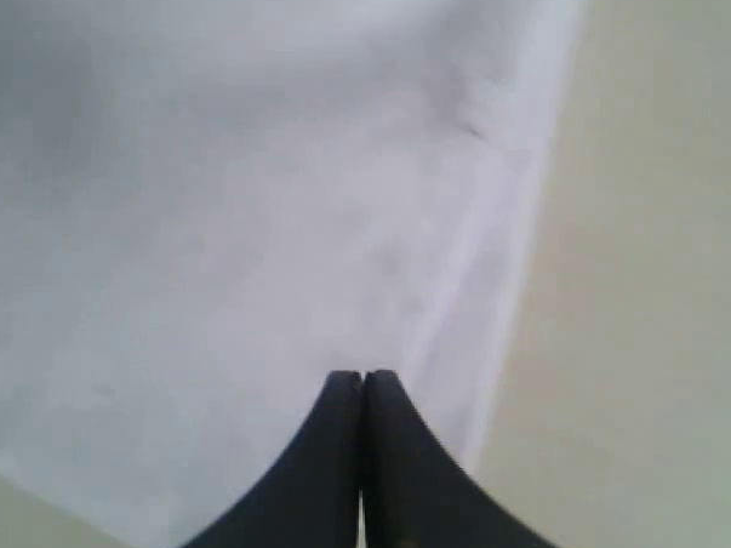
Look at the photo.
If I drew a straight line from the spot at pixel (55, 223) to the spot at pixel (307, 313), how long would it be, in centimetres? They're about 9.4 centimetres apart.
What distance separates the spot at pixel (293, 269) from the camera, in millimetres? Roughly 193 millimetres.
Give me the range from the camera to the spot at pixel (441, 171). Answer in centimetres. 18.2 centimetres, roughly.
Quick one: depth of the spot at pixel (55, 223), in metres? Depth: 0.206 metres.
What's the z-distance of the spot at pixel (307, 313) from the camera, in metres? Estimated at 0.193 metres.
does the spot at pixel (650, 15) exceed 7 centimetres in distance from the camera Yes.
